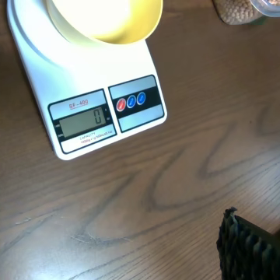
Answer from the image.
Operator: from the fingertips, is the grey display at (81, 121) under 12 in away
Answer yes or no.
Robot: yes
